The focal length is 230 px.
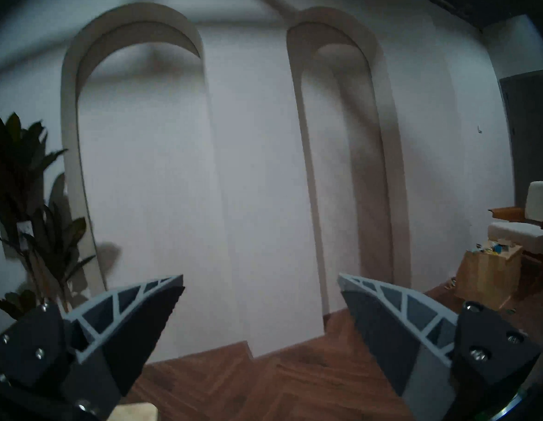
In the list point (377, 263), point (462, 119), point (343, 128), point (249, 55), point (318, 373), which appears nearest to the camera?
point (318, 373)

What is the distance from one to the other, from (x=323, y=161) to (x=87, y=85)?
62.55 inches

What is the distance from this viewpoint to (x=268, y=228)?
1293 mm

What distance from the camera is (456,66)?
2.129m

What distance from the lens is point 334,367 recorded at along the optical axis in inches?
44.39

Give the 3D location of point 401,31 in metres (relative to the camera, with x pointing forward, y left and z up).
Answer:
(1.564, -1.070, 1.467)

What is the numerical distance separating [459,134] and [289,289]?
202.0cm

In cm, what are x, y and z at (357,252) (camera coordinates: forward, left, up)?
(171.9, -66.8, -32.4)

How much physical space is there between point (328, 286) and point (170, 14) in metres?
2.078

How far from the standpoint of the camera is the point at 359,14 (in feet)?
4.704

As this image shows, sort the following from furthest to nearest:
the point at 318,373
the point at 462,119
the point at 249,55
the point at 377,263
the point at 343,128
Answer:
the point at 462,119 → the point at 377,263 → the point at 343,128 → the point at 249,55 → the point at 318,373

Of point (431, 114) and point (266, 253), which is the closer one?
point (266, 253)

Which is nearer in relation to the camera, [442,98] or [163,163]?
[163,163]

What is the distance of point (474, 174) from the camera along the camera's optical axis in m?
2.229

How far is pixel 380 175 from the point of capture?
1.750m

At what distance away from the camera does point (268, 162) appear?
1274 millimetres

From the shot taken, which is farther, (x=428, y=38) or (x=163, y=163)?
(x=428, y=38)

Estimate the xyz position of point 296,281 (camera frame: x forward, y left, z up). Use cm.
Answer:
(136.4, -15.7, -43.2)

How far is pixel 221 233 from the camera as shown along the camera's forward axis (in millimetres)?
1400

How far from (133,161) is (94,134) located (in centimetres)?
28.6

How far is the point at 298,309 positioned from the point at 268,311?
20.1 centimetres

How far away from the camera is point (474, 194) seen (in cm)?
223.9

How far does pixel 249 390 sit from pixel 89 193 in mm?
1400
